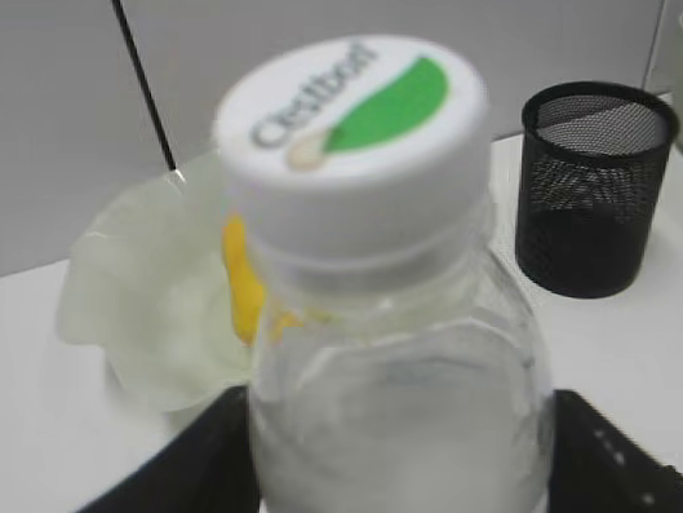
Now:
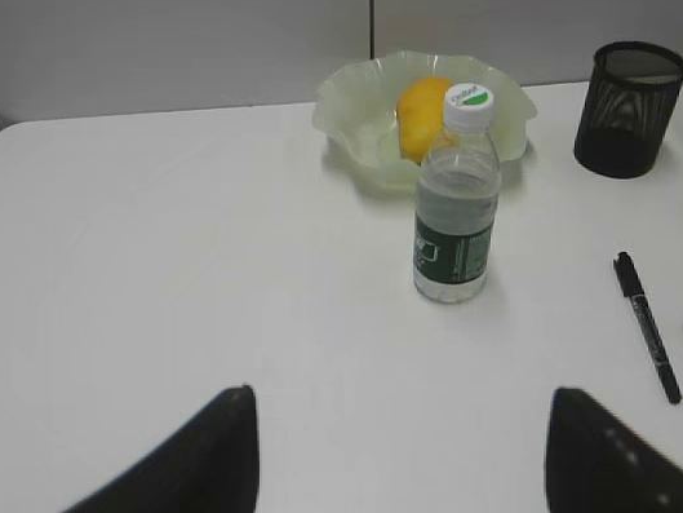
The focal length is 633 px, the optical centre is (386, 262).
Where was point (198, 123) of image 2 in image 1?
out of view
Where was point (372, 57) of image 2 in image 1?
[170, 165]
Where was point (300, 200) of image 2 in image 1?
[62, 471]
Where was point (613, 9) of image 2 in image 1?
[519, 35]
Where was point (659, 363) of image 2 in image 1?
out of view
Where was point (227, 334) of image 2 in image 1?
out of view
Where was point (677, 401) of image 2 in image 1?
out of view
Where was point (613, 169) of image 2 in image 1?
[585, 285]
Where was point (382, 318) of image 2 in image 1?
out of view
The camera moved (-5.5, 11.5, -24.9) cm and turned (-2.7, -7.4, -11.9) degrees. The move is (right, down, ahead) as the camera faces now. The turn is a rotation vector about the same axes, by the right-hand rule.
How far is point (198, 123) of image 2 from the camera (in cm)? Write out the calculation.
Same point in image 1: out of view, so can't triangulate
Depth by eye ≈ 68.4 cm
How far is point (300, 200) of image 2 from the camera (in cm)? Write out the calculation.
Same point in image 1: (62, 471)
Lens distortion: small
Corrected for the turn = (62, 471) rotated by (2.7, 7.4, 11.9) degrees = (132, 370)
Parallax in y = 370 - 200 = 170 px
Pixels from centre = 370 - 262 = 108 px
Depth = (focal length · move down - pixels from centre · move ahead) / parallax = (633 · 11.5 - 108 · (-24.9)) / 170 = (7279.5 - (-2689.2)) / 170 = 9968.7 / 170 = 58.6 cm
